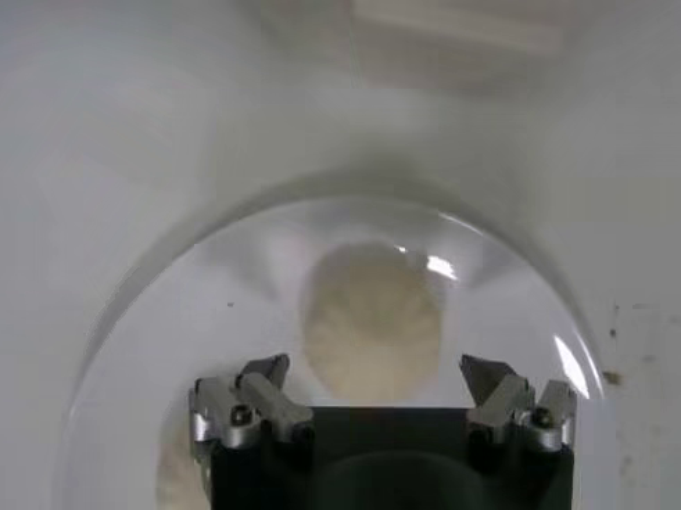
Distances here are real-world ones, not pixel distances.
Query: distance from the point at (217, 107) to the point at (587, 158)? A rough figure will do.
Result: around 245mm
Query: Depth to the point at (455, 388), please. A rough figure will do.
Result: around 280mm
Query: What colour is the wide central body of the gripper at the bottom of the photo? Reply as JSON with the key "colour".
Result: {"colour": "black"}
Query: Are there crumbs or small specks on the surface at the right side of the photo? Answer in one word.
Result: Yes
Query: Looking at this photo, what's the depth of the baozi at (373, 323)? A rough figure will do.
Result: around 275mm
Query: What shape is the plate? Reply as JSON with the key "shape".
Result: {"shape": "round"}
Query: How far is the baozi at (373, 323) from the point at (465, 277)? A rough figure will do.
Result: around 63mm
